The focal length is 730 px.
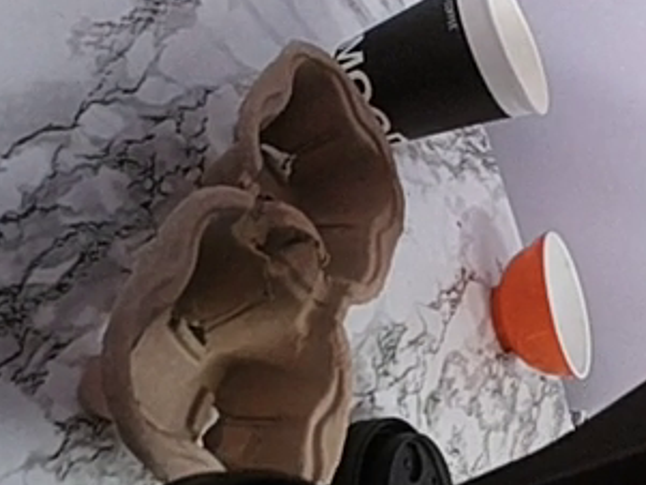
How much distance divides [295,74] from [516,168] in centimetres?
48.1

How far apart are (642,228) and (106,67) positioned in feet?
1.910

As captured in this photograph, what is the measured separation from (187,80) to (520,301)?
31.9cm

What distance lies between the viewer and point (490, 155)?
659 mm

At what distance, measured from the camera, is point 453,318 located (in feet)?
1.591

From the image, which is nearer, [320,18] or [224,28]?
[224,28]

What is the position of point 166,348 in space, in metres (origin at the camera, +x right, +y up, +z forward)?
(-0.055, -0.037, 0.248)

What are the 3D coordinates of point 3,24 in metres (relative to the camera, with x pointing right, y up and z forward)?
(-0.109, 0.078, 0.228)

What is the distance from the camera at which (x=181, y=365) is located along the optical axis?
25.2cm

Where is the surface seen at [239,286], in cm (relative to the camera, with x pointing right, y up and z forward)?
(-2.9, -1.5, 25.3)

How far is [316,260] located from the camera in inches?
10.49

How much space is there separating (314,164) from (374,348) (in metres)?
0.104

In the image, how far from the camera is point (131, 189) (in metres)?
0.261

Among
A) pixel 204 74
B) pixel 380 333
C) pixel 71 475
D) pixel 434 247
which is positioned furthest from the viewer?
pixel 434 247

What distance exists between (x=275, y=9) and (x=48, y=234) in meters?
0.220

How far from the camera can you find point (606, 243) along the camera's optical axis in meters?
0.705

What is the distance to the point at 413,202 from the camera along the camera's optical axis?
0.477m

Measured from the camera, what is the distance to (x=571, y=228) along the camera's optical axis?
718 millimetres

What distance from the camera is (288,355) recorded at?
0.895 ft

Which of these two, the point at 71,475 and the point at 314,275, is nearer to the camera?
the point at 71,475

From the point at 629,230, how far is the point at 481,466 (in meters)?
0.349

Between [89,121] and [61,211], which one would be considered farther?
[89,121]

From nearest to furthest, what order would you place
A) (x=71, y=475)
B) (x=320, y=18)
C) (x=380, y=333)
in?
(x=71, y=475)
(x=380, y=333)
(x=320, y=18)
